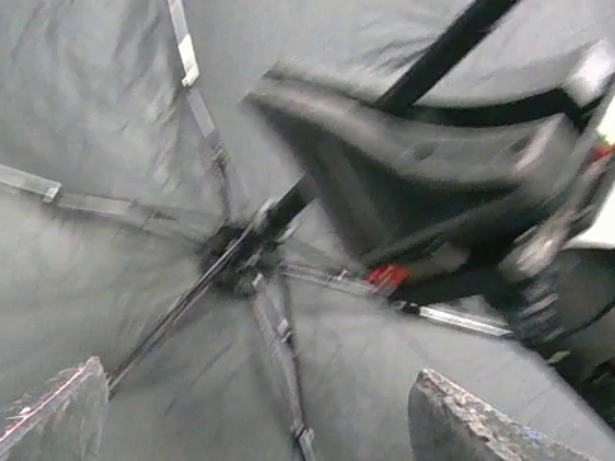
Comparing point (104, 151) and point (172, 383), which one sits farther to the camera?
point (104, 151)

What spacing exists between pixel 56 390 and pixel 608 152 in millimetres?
159

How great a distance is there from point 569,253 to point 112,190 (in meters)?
0.297

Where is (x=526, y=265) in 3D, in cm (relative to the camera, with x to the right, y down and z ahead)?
(6.2, 1.0, 18.9)

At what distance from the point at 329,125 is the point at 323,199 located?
0.109 feet

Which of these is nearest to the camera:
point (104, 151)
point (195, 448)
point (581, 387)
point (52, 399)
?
point (52, 399)

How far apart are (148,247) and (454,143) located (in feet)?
0.854

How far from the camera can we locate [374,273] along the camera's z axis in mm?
249

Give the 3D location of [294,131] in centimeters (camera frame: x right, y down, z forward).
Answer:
(-0.5, -3.6, 24.7)

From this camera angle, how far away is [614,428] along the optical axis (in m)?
0.246

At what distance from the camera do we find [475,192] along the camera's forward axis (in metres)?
0.196

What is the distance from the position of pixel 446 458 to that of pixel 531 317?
0.121m

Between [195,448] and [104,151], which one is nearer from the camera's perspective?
[195,448]

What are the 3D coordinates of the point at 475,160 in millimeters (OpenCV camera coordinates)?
(48, -20, 193)

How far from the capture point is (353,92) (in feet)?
0.771

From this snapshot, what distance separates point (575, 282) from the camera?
215mm

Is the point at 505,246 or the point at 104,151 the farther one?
the point at 104,151

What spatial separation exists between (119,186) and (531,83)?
29.0 centimetres

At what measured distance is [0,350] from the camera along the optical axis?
331 mm

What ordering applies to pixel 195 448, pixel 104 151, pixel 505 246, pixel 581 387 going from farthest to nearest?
pixel 104 151
pixel 195 448
pixel 581 387
pixel 505 246

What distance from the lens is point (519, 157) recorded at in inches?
7.23

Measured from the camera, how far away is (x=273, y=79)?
9.96 inches

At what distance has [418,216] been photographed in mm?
221
